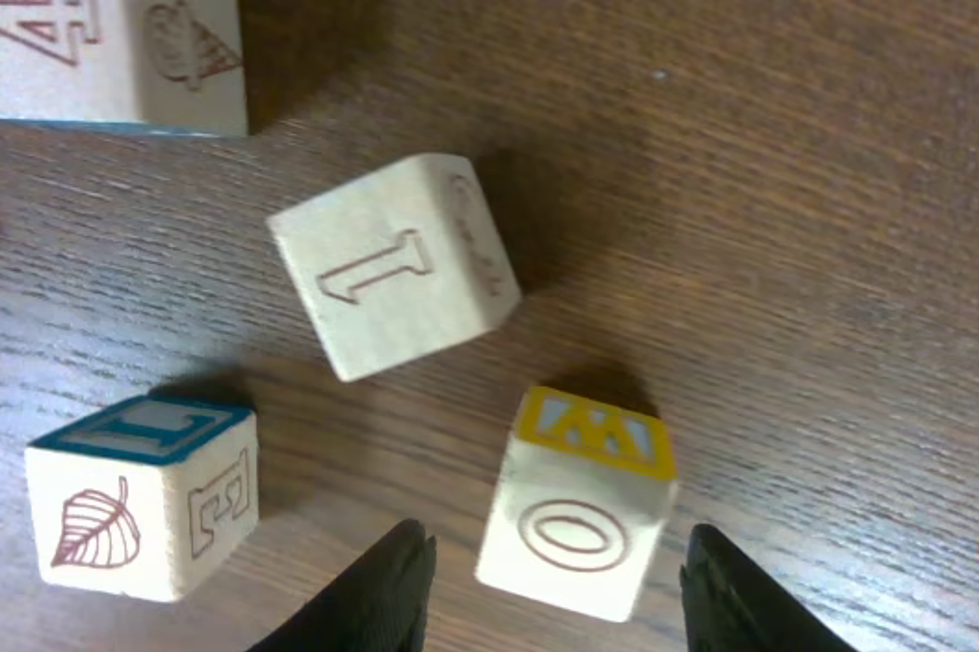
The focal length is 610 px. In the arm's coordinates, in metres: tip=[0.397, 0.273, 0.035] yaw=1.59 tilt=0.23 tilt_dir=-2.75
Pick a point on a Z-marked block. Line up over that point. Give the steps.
Z-marked block: at (143, 472)
Going straight down, the gripper lands at: (558, 519)
Error right in the picture ≈ -0.078 m
Error up in the picture ≈ 0.004 m
Picture right, in the arm's axes = (cos(yaw), sin(yaw)) = (cos(1.59), sin(1.59)) = (-0.019, 1.000)
Picture up, in the arm's axes = (-sin(yaw), cos(yaw)) = (-1.000, -0.019)
Move = error right × picture right + error up × picture up = -0.078 × (-0.019, 1.000) + 0.004 × (-1.000, -0.019) = (-0.003, -0.078) m
New position = tip + move = (0.397, 0.273) + (-0.003, -0.078) = (0.394, 0.195) m
Distance to move = √((-0.003)² + (-0.078)²) = 0.078 m
Already lined up (within 0.02 m)? 0.078 ≥ 0.02, so no
